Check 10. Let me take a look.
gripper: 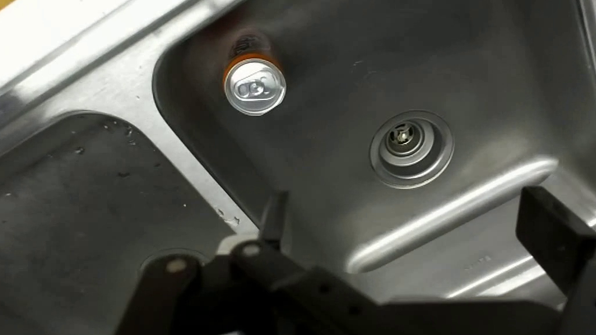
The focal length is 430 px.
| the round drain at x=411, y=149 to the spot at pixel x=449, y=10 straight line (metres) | 0.19 |
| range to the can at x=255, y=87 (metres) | 0.38 |
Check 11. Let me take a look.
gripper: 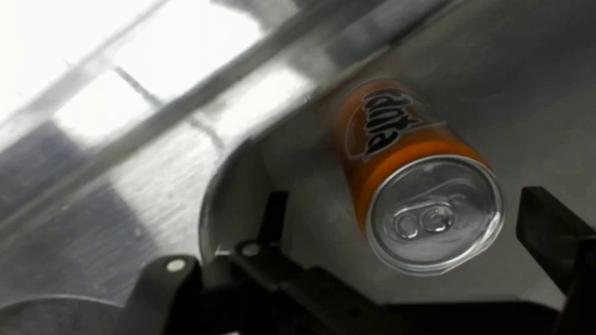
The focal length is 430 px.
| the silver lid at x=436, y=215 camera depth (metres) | 0.16 |
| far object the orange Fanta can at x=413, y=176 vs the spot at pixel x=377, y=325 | orange Fanta can at x=413, y=176 |
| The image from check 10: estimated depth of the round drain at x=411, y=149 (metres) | 0.57 |
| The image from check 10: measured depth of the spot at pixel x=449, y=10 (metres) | 0.46 |
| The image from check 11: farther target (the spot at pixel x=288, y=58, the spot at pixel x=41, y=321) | spot at pixel x=41, y=321 |
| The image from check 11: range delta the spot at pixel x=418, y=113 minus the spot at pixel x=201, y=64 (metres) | 0.07 |
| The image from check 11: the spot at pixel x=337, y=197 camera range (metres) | 0.27 |
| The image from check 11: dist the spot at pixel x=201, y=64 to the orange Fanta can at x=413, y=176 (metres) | 0.08 |
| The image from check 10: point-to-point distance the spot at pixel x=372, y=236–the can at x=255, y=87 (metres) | 0.33 |
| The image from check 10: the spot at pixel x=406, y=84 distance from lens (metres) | 0.51 |
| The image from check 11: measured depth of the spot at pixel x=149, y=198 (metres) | 0.13 |
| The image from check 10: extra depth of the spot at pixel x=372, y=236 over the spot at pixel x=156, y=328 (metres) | 0.53 |
